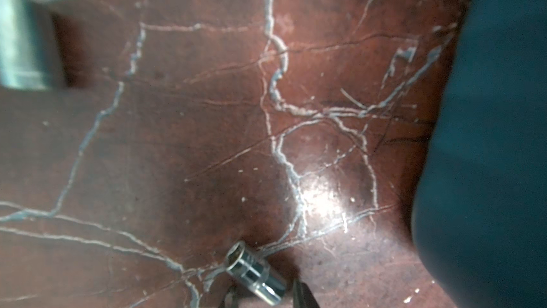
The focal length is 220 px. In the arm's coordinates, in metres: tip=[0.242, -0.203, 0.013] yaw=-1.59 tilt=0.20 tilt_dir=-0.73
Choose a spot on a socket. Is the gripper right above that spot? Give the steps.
Socket: pixel (254, 276)
Spot straight below the gripper: (267, 292)
Error right in the image ≈ -0.005 m
Error up in the image ≈ 0.014 m
Image right, in the arm's axes = (cos(yaw), sin(yaw)) = (cos(-1.59), sin(-1.59)) = (-0.019, -1.000)
Image up, in the arm's axes = (-sin(yaw), cos(yaw)) = (1.000, -0.019)
Move = error right · image right + error up · image up = -0.005 · (-0.019, -1.000) + 0.014 · (1.000, -0.019) = (0.014, 0.005) m
Target = tip + move = (0.242, -0.203) + (0.014, 0.005) = (0.256, -0.198) m
Distance to move = √(0.014² + 0.005²) = 0.015 m
Lined up (within 0.02 m)? 0.015 < 0.02, so yes
